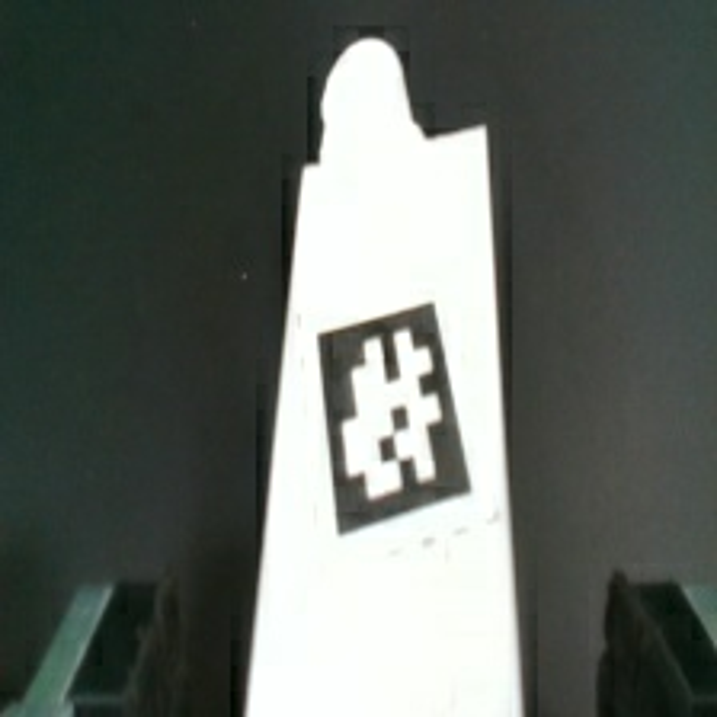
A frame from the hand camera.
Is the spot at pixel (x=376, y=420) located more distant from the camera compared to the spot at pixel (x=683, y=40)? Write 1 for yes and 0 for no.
0
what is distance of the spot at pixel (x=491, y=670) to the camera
Close to 6.3cm.
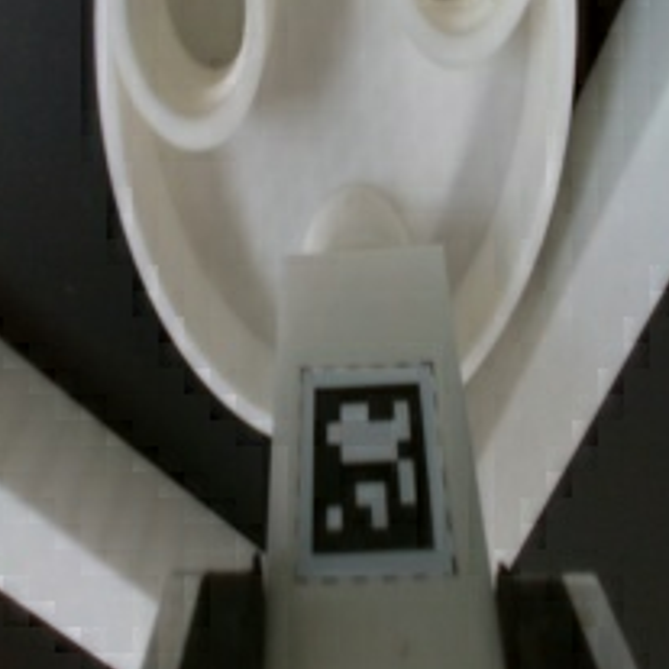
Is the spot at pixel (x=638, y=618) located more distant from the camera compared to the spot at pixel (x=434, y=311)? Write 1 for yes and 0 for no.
1
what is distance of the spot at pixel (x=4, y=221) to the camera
Close to 15.0cm.
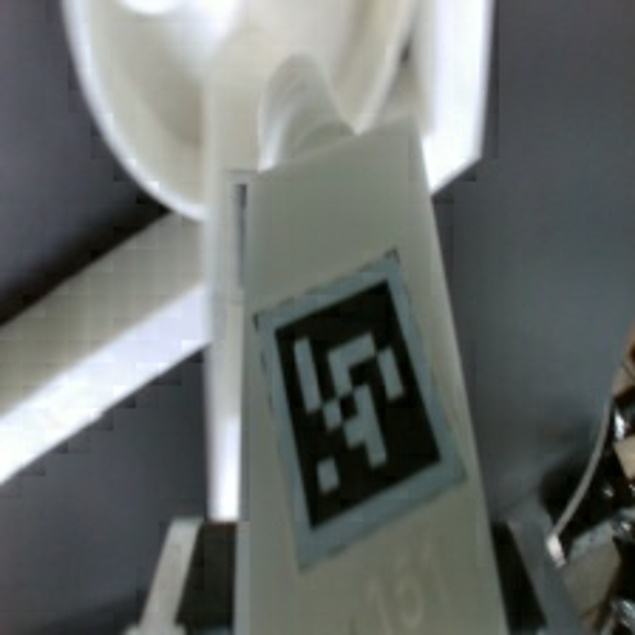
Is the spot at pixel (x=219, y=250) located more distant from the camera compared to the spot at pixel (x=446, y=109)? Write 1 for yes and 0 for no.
0
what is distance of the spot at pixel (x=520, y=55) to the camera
Close to 20.6cm.
